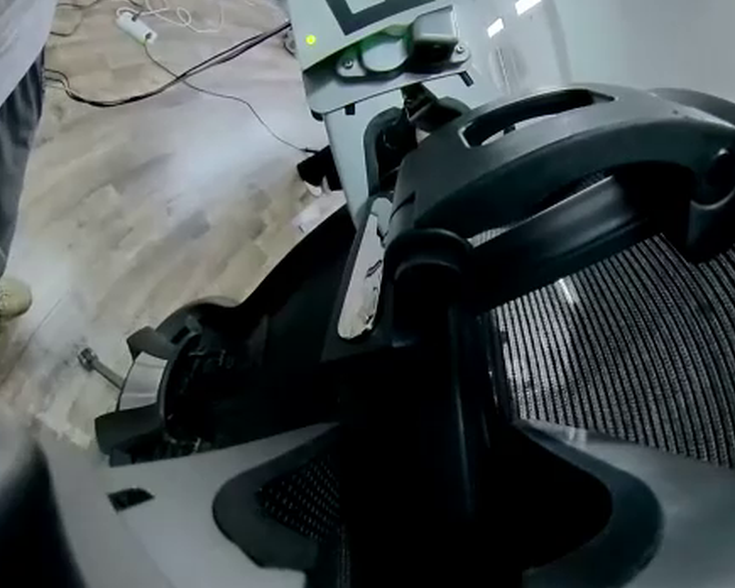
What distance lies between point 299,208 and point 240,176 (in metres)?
0.583

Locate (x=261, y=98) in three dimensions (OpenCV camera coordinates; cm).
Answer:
(-101.1, -169.3, 192.8)

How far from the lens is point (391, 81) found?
0.413ft

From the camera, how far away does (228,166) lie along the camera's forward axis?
161.2cm

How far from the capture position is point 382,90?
128 millimetres

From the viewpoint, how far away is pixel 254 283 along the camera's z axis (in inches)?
62.70

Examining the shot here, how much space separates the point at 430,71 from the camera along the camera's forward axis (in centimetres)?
12.1

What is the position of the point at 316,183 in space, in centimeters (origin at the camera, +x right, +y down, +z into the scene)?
(-49.8, -102.9, 232.1)

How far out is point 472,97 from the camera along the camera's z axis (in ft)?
0.416

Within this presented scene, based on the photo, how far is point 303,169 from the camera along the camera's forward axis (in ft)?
7.412

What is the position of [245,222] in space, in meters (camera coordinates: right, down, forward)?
(-0.825, -0.472, 1.662)

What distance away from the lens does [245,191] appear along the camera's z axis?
1.705 m

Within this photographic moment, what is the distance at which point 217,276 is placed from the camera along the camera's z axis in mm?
1400

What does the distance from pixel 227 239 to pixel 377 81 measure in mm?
1645
